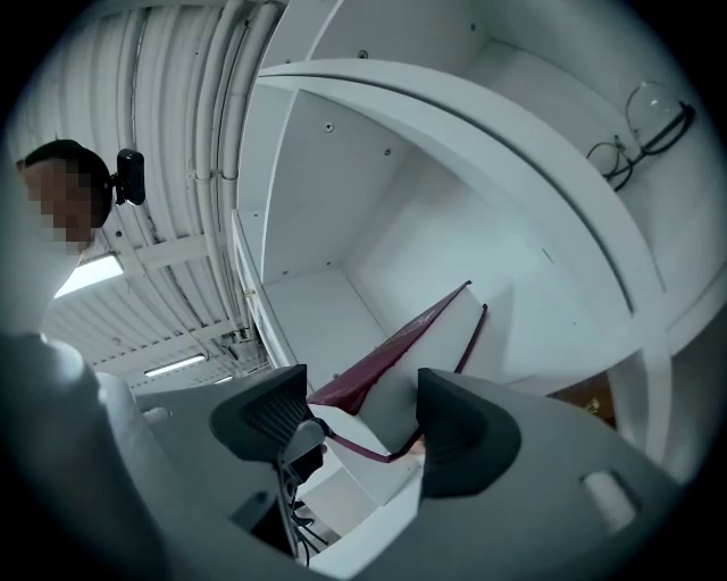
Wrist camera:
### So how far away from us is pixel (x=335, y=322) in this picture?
~41.9cm.

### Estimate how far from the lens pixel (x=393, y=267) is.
~38.9cm.

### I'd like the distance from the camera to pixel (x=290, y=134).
~15.8cm.

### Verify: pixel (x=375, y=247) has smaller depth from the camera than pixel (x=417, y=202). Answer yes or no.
No.

